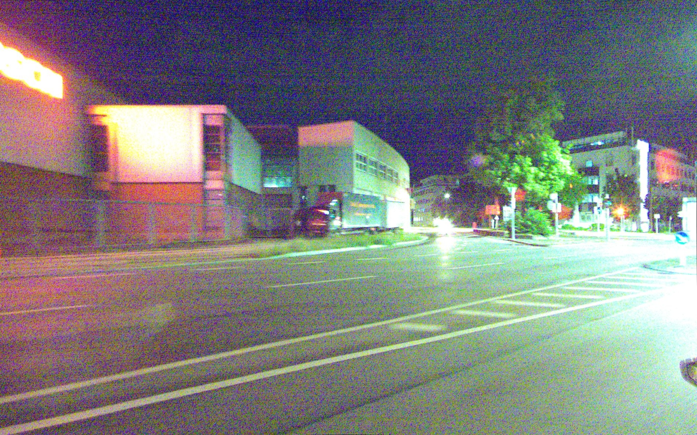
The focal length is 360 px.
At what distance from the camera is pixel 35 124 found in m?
21.7

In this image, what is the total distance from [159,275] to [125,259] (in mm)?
4865

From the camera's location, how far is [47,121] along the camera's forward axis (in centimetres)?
2250

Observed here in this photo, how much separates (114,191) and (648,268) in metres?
30.4

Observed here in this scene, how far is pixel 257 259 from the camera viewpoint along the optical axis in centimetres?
1287

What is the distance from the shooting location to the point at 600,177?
73241 mm

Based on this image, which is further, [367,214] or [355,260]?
[367,214]

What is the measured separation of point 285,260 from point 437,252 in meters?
7.12

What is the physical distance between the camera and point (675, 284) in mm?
8530

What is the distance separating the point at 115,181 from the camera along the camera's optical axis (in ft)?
85.0

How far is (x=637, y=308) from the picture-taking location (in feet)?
20.3

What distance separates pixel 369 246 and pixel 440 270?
9.05m

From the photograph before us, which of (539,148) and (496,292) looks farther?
(539,148)

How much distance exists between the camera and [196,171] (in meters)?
26.2

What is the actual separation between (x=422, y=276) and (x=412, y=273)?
0.37 meters

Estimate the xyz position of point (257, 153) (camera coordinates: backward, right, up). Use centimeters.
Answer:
(-3873, -1020, 696)

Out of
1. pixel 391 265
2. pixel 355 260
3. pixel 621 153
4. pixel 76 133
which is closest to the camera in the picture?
pixel 391 265

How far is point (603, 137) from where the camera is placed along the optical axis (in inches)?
2894

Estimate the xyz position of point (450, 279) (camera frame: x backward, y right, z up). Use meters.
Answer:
(-8.90, 2.48, -1.41)

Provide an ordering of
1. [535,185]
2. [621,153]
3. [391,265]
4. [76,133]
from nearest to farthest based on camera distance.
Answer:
[391,265]
[76,133]
[535,185]
[621,153]

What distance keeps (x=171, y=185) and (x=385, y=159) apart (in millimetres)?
28713

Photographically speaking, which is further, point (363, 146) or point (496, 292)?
point (363, 146)

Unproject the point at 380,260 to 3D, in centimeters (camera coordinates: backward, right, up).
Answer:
(-1258, 103, -138)
